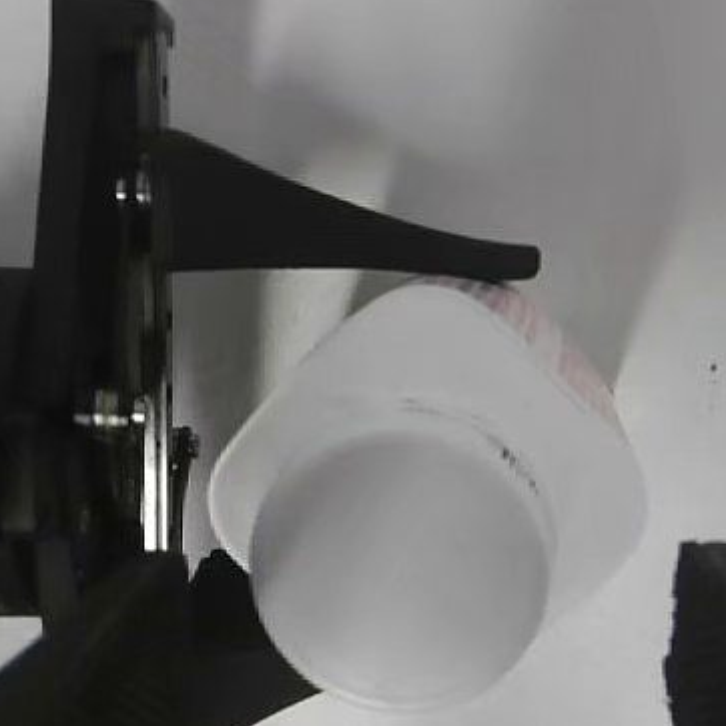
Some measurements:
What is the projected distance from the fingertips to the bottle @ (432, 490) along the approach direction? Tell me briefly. Along the gripper's pointing direction, the bottle @ (432, 490) lies ahead of the fingertips by 0.005 m.
